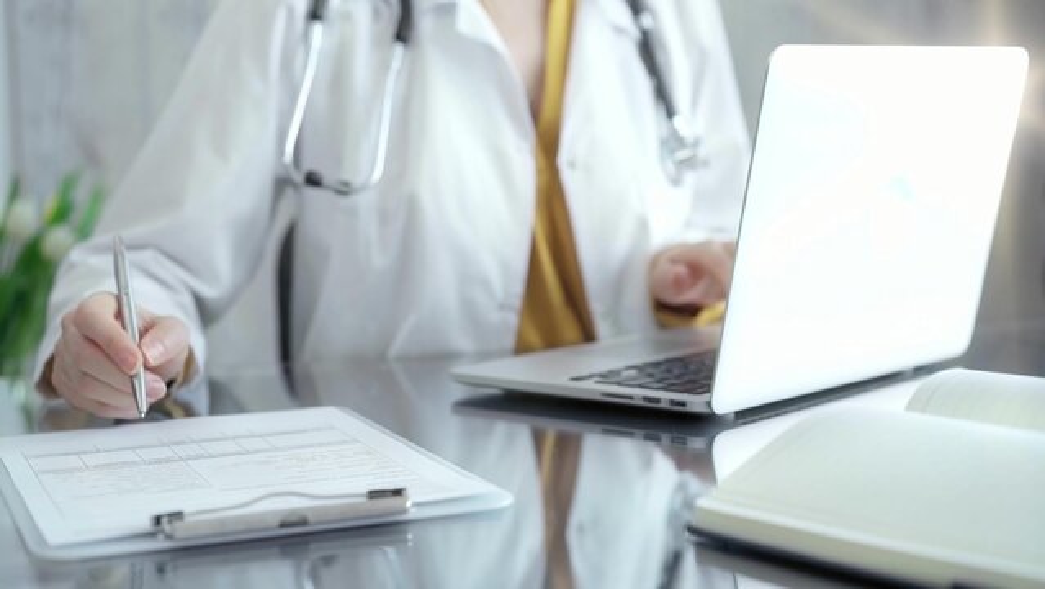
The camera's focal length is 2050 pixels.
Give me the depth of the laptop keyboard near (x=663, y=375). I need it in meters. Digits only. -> 1.4
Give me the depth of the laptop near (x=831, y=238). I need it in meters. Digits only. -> 1.3
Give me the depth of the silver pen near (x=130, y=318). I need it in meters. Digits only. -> 1.4
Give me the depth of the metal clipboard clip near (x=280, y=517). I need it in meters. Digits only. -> 1.1
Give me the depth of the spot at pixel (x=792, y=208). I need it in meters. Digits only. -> 1.2
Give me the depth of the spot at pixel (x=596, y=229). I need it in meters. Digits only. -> 1.9
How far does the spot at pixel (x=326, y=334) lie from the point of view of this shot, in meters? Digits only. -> 1.8
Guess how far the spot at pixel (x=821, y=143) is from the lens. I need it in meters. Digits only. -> 1.2
